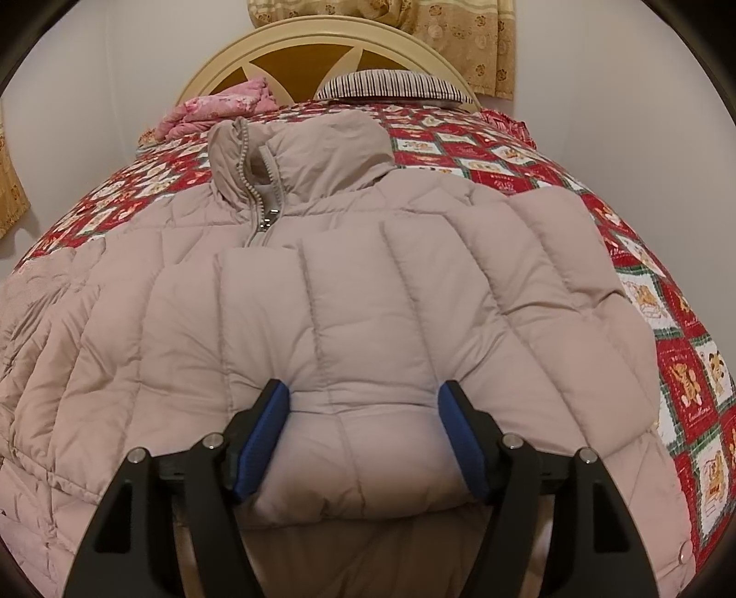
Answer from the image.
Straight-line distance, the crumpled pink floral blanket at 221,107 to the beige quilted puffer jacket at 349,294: 1277mm.
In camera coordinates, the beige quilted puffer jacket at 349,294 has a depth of 131mm.
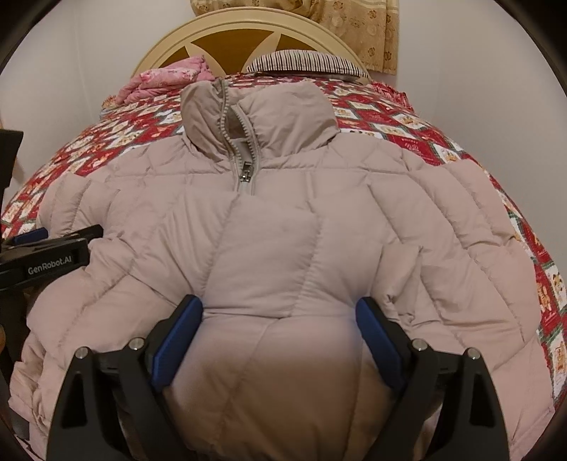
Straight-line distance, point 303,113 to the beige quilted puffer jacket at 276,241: 165mm.
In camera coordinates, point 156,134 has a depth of 324mm.
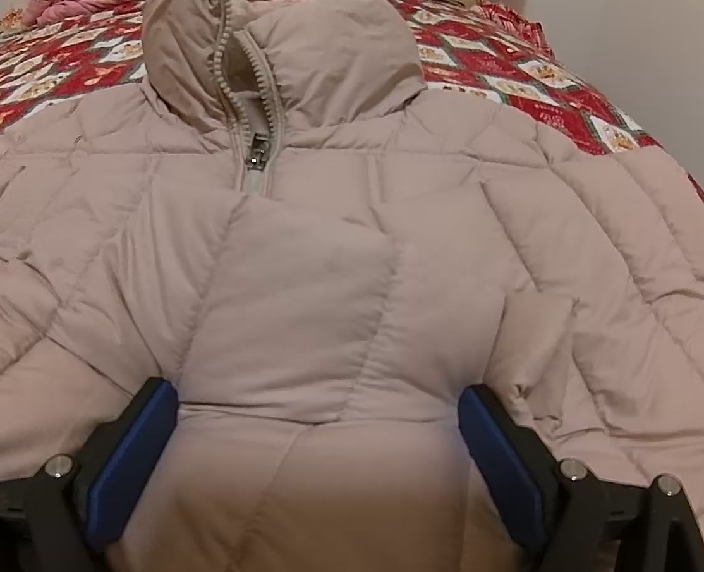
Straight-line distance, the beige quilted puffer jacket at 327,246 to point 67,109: 219mm.
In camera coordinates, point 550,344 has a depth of 104mm.
